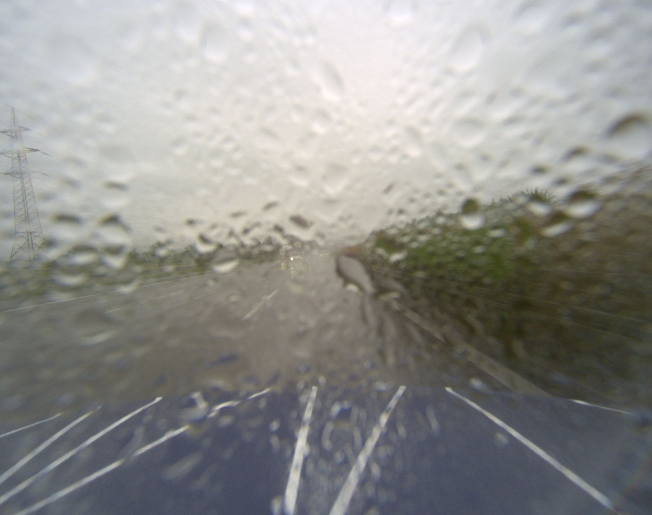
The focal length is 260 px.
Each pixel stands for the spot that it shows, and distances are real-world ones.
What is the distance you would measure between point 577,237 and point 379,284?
26.1ft

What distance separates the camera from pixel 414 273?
8.97m

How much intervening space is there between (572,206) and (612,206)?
0.45m

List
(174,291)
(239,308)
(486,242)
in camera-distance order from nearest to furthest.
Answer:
1. (486,242)
2. (239,308)
3. (174,291)

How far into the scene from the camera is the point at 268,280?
1642 centimetres

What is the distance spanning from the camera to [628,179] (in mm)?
3770

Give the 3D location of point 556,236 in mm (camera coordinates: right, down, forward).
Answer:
(3882, -346, 4570)

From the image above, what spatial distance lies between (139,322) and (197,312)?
148 centimetres

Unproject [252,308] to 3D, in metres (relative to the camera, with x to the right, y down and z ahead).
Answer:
(-2.30, 1.59, 7.98)

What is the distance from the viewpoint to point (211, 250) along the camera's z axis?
70.4 metres

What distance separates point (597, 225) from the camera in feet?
13.9

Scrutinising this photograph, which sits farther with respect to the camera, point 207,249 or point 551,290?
point 207,249

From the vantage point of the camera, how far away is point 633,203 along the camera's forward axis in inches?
142

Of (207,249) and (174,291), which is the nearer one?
(174,291)

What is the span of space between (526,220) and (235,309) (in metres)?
7.42

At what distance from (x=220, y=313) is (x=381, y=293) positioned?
6193 millimetres

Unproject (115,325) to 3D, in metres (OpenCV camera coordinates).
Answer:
(-5.29, 1.71, 6.28)

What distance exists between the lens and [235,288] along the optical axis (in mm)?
12908

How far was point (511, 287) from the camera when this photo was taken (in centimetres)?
435

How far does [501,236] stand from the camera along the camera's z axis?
15.2 ft

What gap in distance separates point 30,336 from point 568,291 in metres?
10.0

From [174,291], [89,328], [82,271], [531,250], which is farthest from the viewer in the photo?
[82,271]

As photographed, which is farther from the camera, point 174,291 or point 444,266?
point 174,291
